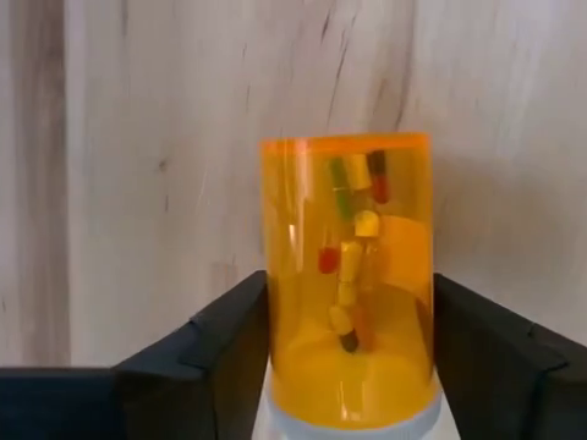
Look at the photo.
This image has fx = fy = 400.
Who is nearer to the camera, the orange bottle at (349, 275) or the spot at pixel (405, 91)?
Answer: The orange bottle at (349, 275)
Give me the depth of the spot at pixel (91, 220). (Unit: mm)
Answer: 132 mm
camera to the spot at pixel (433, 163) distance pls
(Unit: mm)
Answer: 112 mm
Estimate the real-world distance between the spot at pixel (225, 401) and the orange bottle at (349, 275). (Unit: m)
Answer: 0.034 m
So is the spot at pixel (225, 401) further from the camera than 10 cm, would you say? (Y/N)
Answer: N
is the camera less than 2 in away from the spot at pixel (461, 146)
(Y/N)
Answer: N
